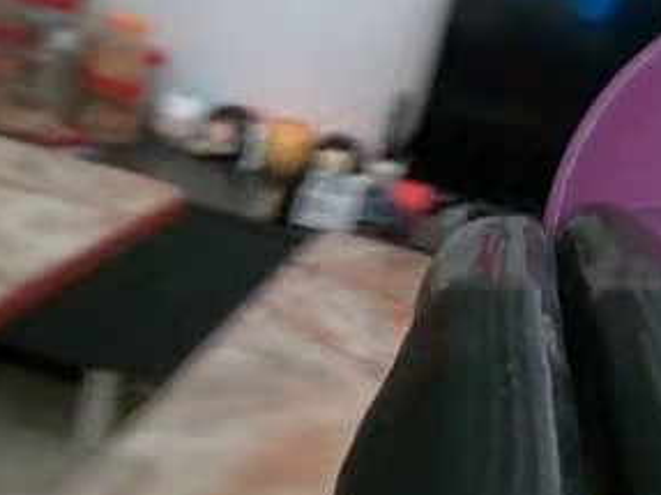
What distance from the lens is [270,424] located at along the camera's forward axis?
61.8cm

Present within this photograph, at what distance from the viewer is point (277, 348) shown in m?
0.741

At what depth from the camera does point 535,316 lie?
70 millimetres

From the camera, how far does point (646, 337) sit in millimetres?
67

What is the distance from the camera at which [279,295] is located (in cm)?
85.0

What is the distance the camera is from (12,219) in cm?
89.5

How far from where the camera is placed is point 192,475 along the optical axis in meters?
0.546

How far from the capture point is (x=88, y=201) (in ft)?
3.202

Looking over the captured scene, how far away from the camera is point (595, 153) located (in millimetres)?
130
